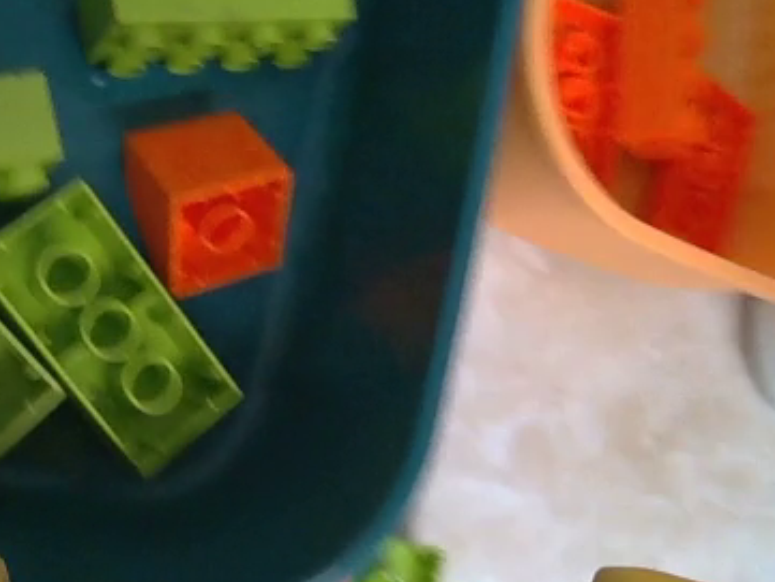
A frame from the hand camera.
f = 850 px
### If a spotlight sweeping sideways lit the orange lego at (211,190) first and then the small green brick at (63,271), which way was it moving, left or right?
Left.

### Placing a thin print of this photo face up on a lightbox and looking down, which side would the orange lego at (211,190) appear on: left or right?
Left.

